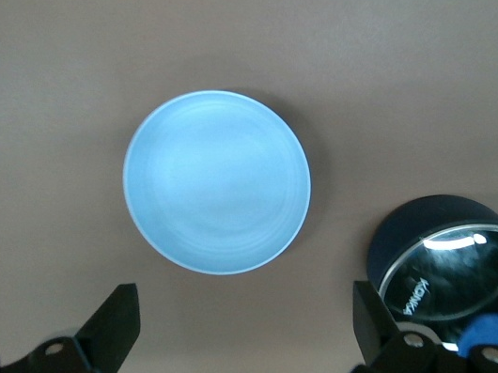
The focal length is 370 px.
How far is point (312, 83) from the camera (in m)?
0.376
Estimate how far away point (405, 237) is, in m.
0.329
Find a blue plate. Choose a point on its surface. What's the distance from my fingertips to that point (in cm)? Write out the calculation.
Where the fingertips would meet: at (246, 288), depth ≈ 16.4 cm
Blue plate: at (216, 171), depth ≈ 40.3 cm
Forward = object depth - fingertip depth = 40.3 - 16.4 = 23.9 cm
Right of the fingertips ≈ -4.8 cm
Down from the fingertips ≈ -4.3 cm
Total distance = √(forward² + right² + down²) = √(23.9² + (-4.8)² + (-4.3)²) = 24.8 cm
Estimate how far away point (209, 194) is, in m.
0.409
